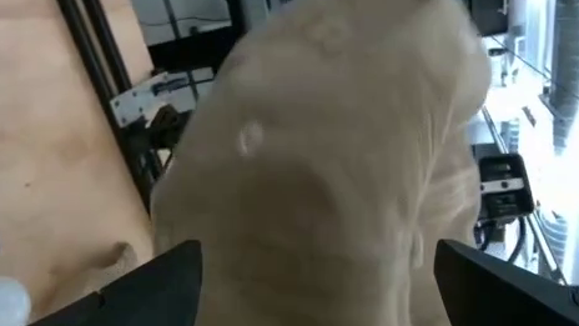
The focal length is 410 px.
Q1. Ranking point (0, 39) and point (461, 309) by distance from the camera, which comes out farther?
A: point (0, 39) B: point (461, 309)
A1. A

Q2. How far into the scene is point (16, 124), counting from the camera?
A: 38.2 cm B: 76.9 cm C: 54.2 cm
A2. C

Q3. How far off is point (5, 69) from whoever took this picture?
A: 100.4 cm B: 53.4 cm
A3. B

